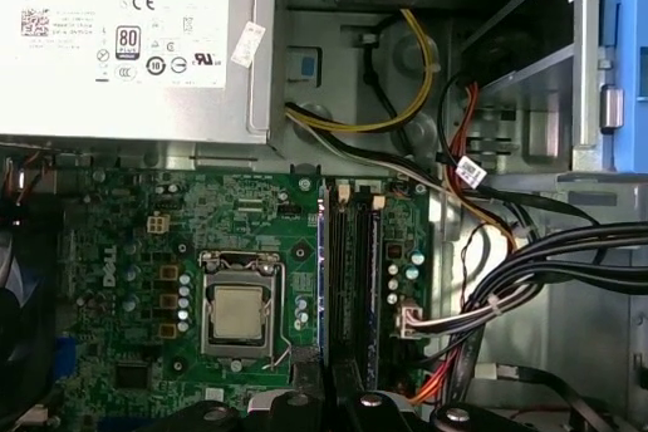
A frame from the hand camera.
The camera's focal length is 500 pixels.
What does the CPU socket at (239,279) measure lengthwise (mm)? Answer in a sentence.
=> Taking its longest dimension, the CPU socket at (239,279) measures about 65 millimeters.
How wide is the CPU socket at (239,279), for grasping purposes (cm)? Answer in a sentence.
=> The real-world width of the CPU socket at (239,279) is close to 4.5 centimeters.
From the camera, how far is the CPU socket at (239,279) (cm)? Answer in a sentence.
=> In camera coordinates, the CPU socket at (239,279) has a depth of 31.0 centimeters.
